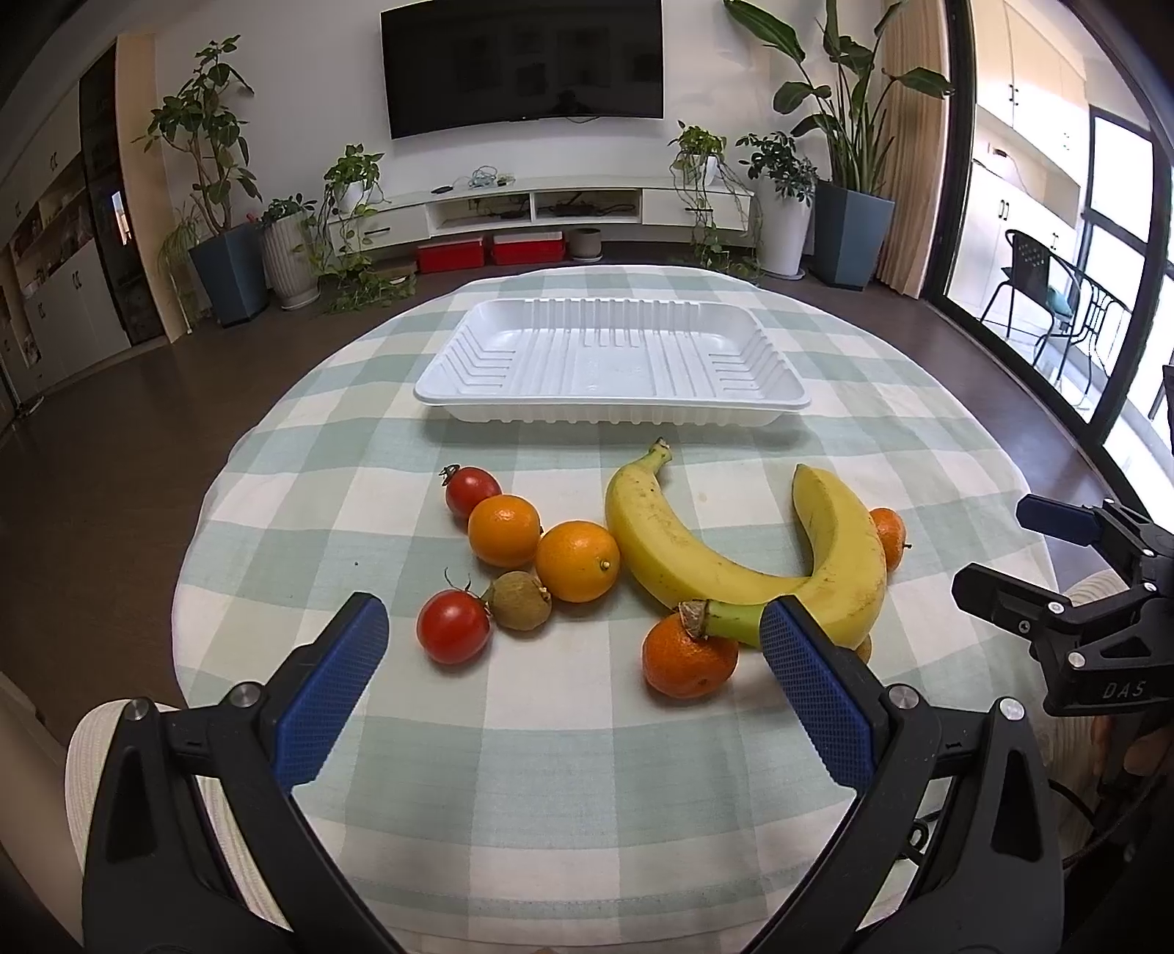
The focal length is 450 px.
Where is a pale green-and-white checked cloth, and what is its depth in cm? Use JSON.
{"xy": [557, 771], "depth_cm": 15.9}
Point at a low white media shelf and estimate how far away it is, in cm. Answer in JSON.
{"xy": [543, 210], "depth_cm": 212.2}
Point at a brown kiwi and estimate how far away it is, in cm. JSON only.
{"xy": [519, 600], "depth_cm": 20.5}
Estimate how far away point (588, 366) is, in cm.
40.2
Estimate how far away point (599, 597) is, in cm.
22.6
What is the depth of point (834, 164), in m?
1.676
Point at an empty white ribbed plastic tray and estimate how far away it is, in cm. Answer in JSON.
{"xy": [612, 414], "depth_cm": 32.1}
